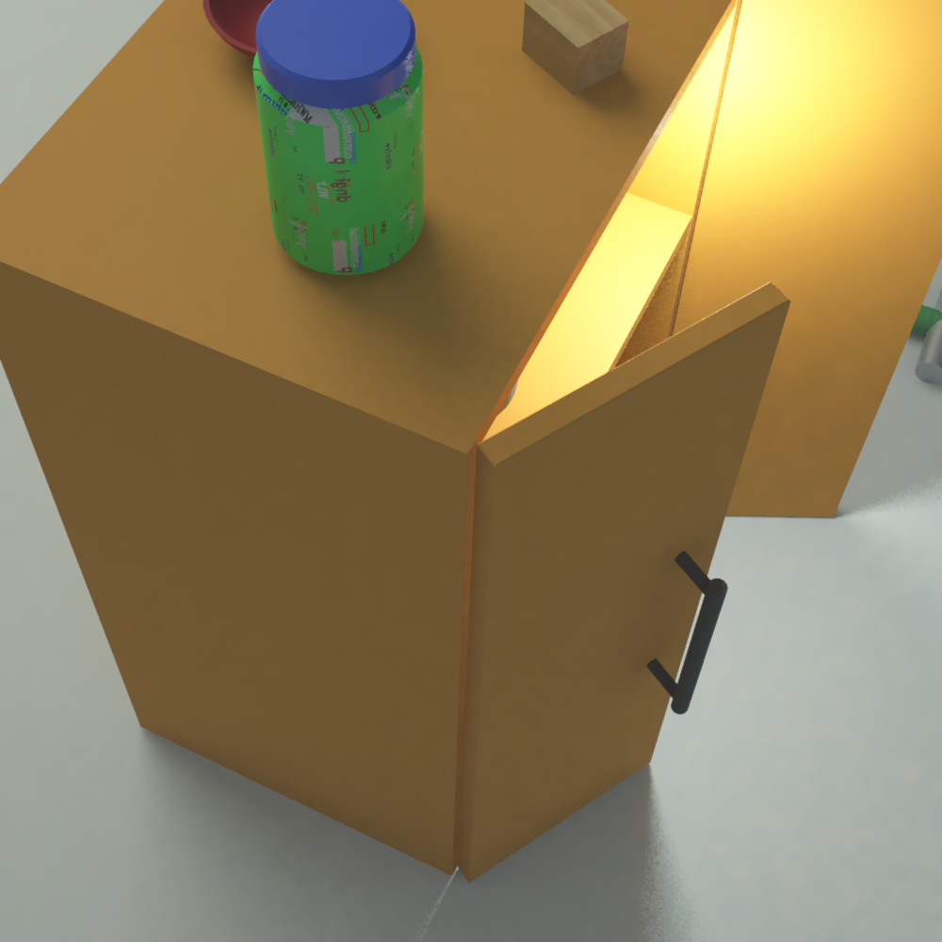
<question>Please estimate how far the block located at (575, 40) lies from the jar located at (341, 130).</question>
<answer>~6.9 inches</answer>
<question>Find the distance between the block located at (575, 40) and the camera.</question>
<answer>~29.1 inches</answer>
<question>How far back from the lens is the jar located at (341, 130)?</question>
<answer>~24.2 inches</answer>
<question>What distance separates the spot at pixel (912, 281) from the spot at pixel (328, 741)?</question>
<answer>~19.0 inches</answer>
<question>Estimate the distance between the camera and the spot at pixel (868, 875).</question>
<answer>~43.2 inches</answer>
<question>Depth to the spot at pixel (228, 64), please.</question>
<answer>~30.3 inches</answer>
